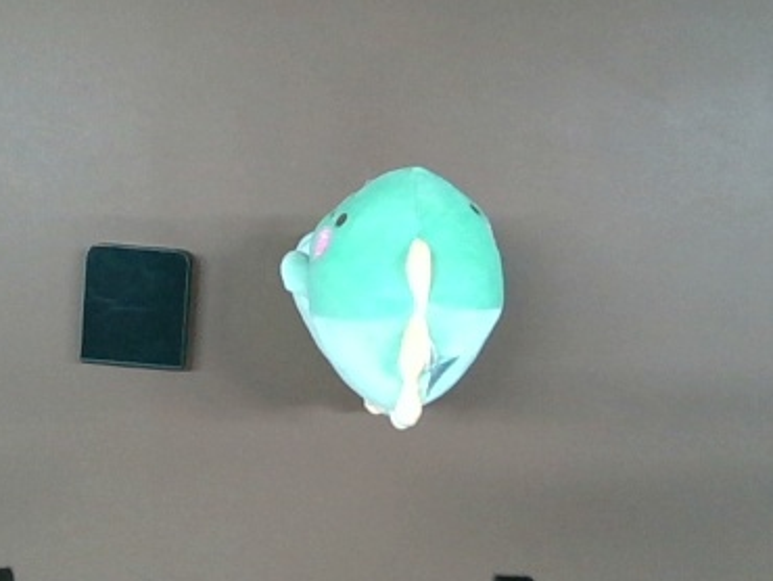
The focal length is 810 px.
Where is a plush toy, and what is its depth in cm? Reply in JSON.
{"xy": [395, 281], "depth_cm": 39.2}
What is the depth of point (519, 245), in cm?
57.1
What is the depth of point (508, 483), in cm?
58.6
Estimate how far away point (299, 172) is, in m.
0.567
